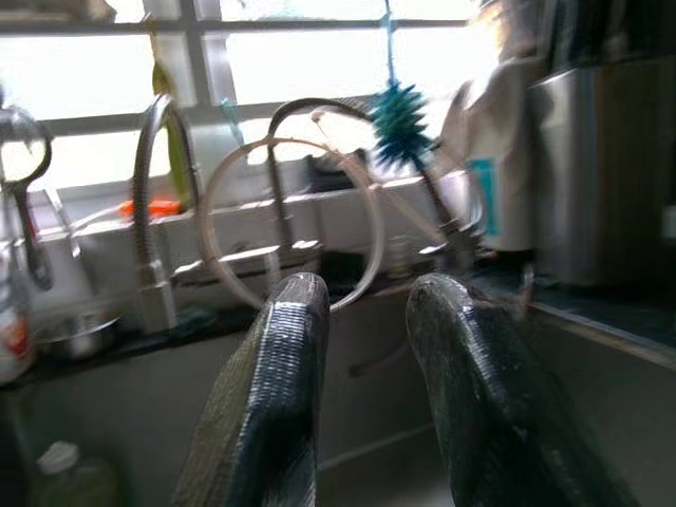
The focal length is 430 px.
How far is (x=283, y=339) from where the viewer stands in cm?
6.7

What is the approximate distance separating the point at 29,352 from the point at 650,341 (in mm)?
587

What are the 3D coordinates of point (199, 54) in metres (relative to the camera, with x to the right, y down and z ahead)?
(-0.175, -0.248, 0.519)

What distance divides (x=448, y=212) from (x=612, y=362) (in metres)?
0.200

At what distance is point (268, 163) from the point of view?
0.515 meters

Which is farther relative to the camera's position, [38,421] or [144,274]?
[38,421]

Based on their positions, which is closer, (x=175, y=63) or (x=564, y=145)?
(x=564, y=145)

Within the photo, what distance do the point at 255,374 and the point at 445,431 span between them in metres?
0.039

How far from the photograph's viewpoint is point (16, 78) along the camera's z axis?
46.8cm

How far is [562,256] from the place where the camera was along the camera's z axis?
0.462 meters

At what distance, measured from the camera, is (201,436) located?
0.058 meters

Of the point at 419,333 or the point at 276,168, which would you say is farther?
the point at 276,168

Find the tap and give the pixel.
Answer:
(145, 190)

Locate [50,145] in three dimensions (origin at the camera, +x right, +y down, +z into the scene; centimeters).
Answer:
(-31.3, -11.8, 45.2)

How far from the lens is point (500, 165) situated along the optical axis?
0.515 metres

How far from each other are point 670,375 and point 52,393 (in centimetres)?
56.4

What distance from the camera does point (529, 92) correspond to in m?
0.486

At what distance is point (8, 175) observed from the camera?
44.4 cm
